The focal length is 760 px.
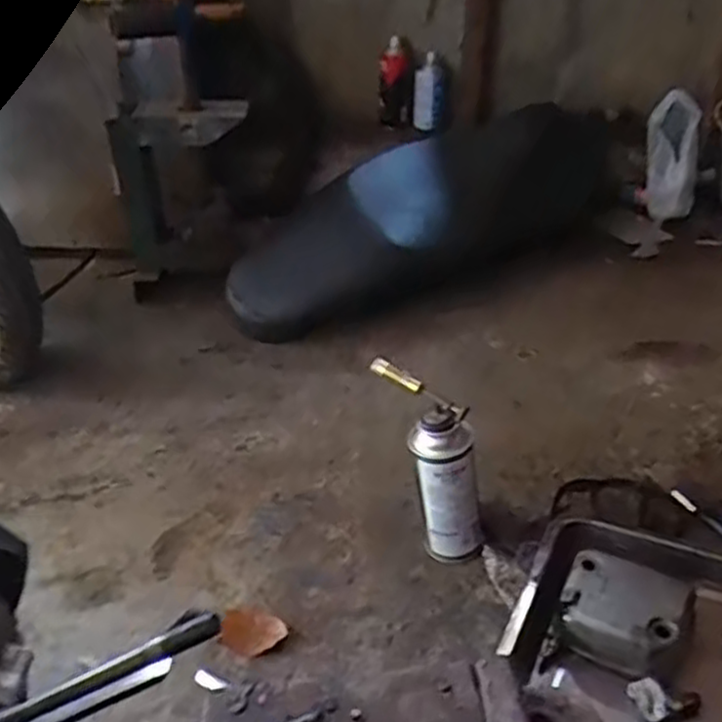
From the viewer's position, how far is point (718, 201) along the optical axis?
1605mm

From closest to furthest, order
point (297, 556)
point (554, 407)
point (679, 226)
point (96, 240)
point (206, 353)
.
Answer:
point (297, 556)
point (554, 407)
point (206, 353)
point (679, 226)
point (96, 240)

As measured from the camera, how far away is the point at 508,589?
2.693 feet

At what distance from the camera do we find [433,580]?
0.844m

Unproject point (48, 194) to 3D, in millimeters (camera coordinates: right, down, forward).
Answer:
(-626, -333, 1527)

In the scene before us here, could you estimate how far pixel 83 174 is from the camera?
1517 mm

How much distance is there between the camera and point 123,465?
1077 mm

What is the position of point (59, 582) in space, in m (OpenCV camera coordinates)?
(-0.354, 0.260, 0.894)

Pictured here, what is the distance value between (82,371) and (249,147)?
735 millimetres

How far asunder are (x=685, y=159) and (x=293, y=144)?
83.8 centimetres

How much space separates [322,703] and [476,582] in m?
0.443

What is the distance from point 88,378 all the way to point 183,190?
38.7 cm

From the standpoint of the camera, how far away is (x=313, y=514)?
0.976 m

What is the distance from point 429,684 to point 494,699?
0.120 feet

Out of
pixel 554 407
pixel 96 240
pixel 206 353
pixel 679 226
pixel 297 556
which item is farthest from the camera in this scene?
pixel 96 240

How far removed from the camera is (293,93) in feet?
5.580

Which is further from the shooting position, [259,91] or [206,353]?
[259,91]

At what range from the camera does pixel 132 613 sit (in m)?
0.857

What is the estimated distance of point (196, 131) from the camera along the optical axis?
134.9 centimetres

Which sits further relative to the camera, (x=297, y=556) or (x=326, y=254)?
(x=326, y=254)

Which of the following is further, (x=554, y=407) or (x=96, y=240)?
(x=96, y=240)

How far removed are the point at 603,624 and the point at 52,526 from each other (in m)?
0.671

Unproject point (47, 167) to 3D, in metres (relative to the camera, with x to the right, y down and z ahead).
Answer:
(-0.615, -0.380, 1.495)
